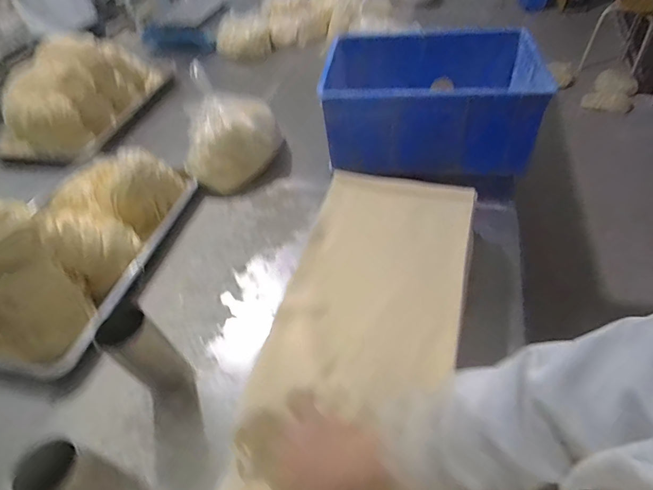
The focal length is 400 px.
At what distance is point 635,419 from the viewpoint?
0.25 metres

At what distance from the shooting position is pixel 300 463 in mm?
455

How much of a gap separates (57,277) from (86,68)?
749mm

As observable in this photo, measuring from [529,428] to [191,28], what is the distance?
1902 millimetres

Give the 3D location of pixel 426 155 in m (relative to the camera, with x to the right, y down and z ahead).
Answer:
(0.253, -0.225, 0.989)

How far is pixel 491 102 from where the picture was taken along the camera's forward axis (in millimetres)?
865

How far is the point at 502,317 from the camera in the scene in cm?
71.9

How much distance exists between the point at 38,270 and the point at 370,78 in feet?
3.16

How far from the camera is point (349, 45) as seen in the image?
1.13m

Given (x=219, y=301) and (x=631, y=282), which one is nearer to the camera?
(x=219, y=301)

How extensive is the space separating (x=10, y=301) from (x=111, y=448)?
0.32m

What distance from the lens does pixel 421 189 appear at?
0.78 m

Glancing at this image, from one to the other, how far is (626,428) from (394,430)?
21.6 cm

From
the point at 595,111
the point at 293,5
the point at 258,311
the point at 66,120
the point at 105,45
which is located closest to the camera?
the point at 258,311

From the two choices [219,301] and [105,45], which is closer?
[219,301]

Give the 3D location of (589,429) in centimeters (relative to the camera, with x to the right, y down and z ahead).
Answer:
(18.7, 13.1, 27.4)

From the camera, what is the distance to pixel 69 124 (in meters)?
1.18

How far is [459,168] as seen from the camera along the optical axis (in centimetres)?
99.2

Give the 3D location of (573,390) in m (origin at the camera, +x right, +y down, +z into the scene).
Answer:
(0.179, 0.105, 0.280)

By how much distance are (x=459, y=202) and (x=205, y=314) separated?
1.801 ft

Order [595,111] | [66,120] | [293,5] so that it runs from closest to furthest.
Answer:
1. [66,120]
2. [293,5]
3. [595,111]

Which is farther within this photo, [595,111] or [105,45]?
[595,111]

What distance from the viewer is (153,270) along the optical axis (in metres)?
0.90
